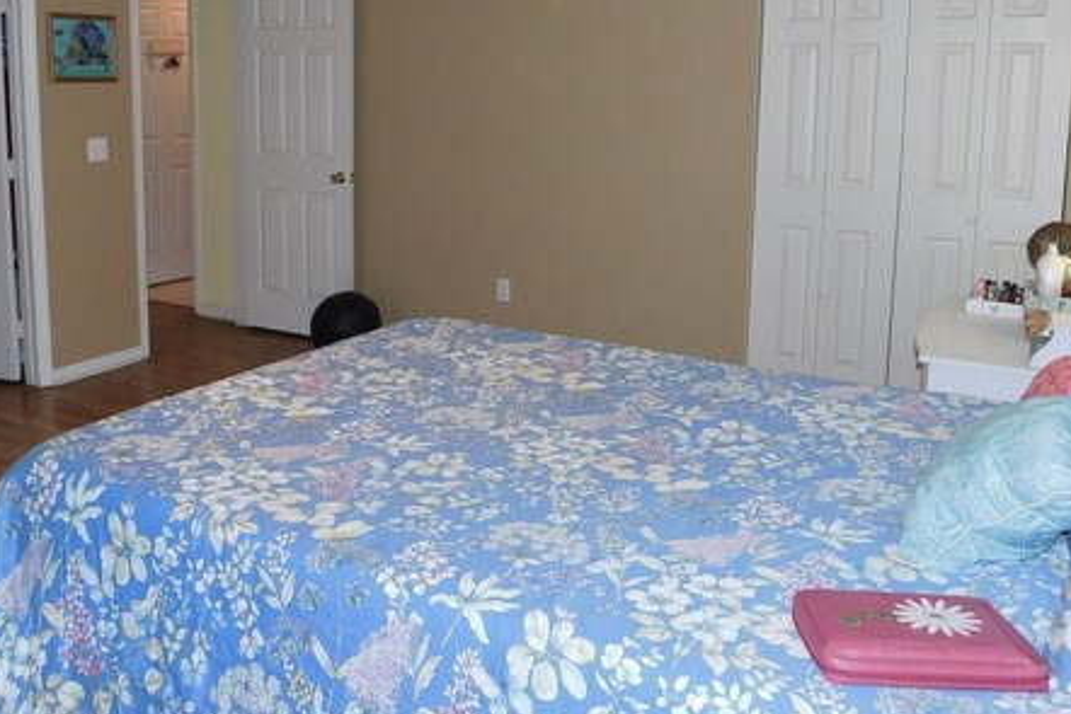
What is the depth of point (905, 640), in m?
1.436
